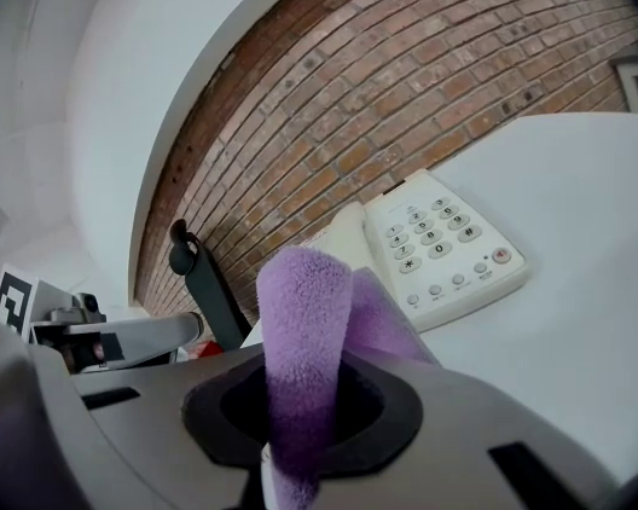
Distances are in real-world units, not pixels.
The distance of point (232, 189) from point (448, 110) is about 74.6 cm.
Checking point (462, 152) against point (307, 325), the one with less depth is point (307, 325).
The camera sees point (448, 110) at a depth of 34.9 cm.
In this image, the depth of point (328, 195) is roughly 55.6 cm.
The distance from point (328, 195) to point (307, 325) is 53.5 cm.
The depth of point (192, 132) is 54.4 cm.
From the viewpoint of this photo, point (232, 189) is 62.9 cm away.
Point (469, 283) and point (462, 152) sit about 49.0 cm from each other.
